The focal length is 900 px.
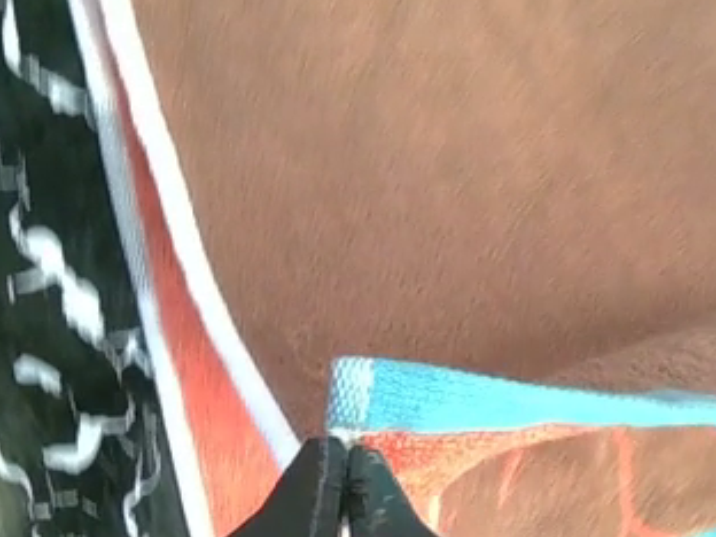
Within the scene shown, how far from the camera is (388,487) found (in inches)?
4.69

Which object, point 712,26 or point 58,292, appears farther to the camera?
point 712,26

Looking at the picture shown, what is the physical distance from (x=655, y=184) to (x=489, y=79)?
2.13 inches

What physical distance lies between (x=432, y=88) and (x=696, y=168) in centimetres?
7.7

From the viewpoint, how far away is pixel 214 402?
0.761 feet

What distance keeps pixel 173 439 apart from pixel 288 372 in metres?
0.035

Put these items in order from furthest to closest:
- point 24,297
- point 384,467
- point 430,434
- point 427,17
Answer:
point 427,17 → point 24,297 → point 430,434 → point 384,467

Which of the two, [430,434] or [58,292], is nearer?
[430,434]

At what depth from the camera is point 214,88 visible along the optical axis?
229 mm

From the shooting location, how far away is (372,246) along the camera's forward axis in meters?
0.235

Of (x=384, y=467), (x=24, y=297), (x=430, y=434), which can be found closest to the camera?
(x=384, y=467)

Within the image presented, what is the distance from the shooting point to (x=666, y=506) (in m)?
0.258

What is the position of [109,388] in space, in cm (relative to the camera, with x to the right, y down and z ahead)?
(-6.3, 3.1, 22.5)

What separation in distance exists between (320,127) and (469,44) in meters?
0.047

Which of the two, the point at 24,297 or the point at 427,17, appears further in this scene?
the point at 427,17

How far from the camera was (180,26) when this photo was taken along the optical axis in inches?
8.90

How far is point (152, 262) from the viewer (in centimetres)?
22.7

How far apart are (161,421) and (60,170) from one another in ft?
0.220

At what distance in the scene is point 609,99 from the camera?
25.2 cm

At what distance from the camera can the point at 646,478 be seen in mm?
257

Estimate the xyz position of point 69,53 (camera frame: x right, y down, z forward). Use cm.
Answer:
(-7.0, -5.2, 22.3)

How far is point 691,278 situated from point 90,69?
0.165 metres

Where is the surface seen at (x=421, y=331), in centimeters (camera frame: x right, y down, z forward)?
(1.6, 1.7, 23.2)
